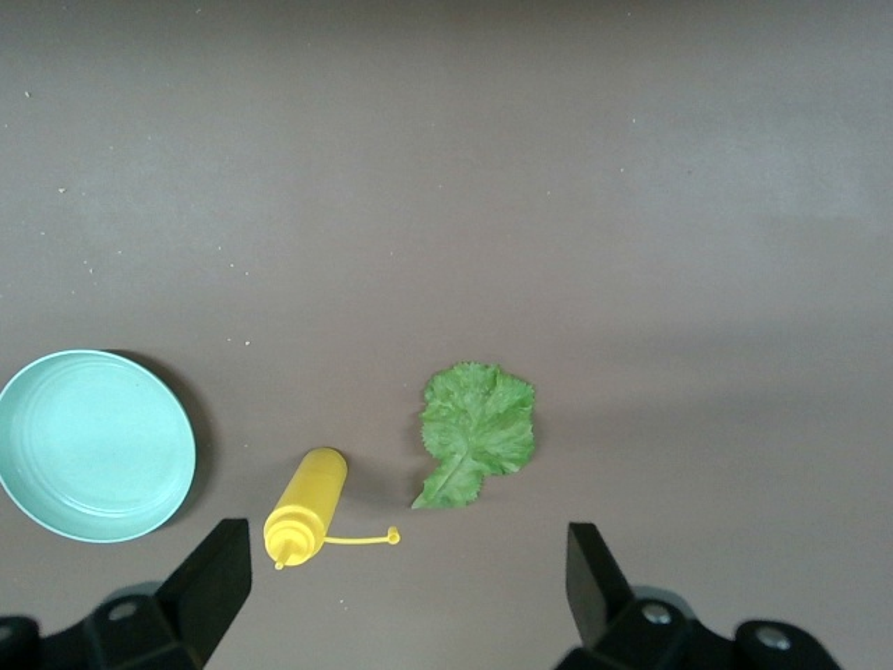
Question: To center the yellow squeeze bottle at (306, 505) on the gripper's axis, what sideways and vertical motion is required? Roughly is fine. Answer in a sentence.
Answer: Move the gripper 10 cm to the left and 10 cm down.

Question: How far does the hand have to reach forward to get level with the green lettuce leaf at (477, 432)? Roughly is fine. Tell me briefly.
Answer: Approximately 37 cm.

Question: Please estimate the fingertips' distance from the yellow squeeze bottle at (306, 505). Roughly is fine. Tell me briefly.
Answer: 29 cm, roughly.

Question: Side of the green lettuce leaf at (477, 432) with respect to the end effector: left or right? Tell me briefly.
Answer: Confirmed: right.

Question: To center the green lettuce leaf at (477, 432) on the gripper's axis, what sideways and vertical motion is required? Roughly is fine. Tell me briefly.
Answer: You'd move 4 cm to the right and 8 cm down.

